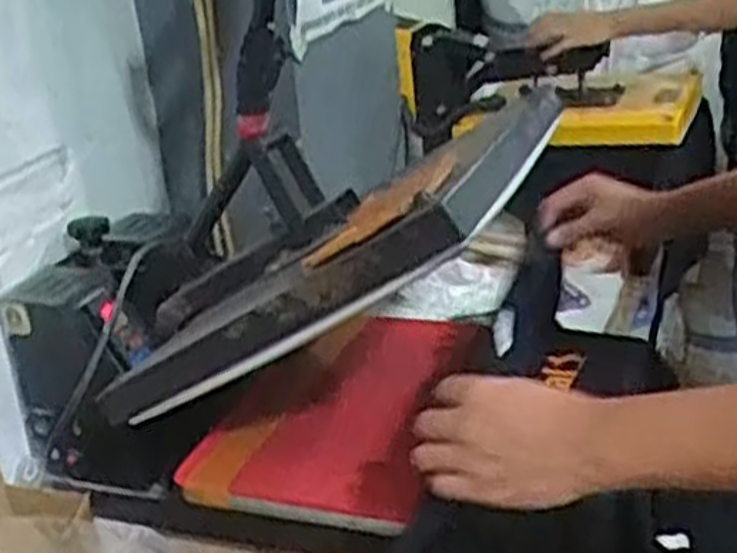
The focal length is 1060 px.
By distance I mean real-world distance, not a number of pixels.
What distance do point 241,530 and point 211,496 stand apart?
89 mm

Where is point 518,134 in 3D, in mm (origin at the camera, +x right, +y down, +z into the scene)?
(186, -176, 1323)

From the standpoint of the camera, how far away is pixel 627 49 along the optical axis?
1.651 meters

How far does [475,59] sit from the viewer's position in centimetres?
175.6

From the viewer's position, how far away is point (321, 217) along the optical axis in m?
0.971

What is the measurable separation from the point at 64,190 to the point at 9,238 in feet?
0.306

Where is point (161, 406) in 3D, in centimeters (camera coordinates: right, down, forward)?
(-18.8, 11.9, 96.4)

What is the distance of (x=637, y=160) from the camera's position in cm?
170.0

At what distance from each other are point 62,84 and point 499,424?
603 mm

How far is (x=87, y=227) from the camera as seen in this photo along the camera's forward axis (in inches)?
42.76

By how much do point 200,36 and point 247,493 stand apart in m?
0.491

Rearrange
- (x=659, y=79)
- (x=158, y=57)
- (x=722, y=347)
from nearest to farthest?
(x=158, y=57)
(x=659, y=79)
(x=722, y=347)

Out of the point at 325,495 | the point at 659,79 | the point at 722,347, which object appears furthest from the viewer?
the point at 722,347

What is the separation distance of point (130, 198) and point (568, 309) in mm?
590

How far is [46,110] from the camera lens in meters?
1.060

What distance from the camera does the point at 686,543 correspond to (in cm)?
152.3

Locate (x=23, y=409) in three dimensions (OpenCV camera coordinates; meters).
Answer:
(-0.349, 0.135, 1.064)

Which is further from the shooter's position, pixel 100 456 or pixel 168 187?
pixel 168 187

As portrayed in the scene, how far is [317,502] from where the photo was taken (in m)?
0.941

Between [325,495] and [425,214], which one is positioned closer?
[425,214]

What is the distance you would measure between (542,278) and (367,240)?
15.71 inches

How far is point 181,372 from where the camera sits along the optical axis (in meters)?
0.936

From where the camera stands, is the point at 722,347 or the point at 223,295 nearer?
the point at 223,295
